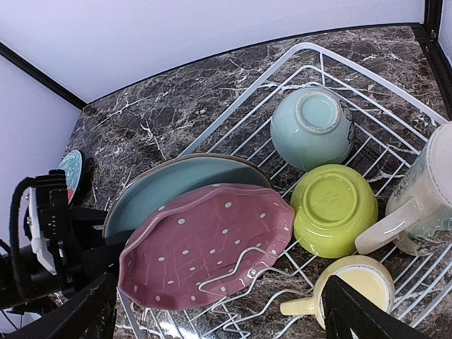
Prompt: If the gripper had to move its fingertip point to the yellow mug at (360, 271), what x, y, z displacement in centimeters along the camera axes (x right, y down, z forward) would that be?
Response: (10.3, 2.3, 5.3)

